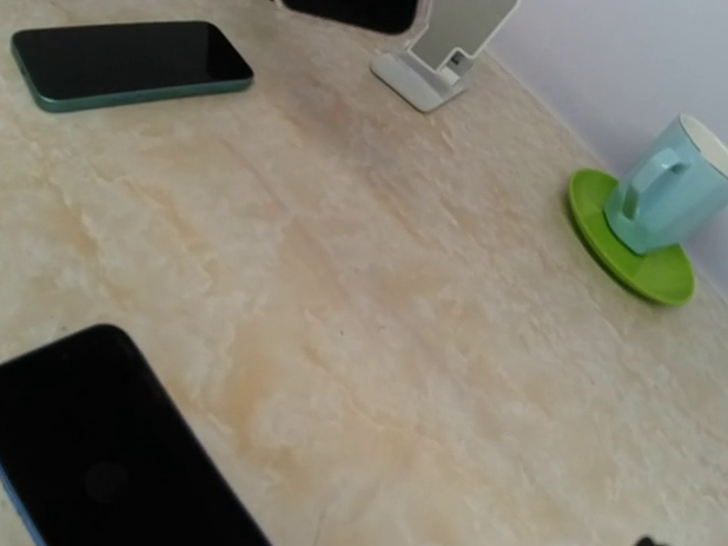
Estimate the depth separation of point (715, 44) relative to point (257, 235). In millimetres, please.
Depth difference is 200 millimetres.

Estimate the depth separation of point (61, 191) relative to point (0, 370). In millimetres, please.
Depth difference is 71 millimetres.

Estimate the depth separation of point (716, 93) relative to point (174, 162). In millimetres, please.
Depth difference is 213 millimetres.

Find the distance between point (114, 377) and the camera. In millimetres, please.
Point (114, 377) sits about 223 millimetres away.

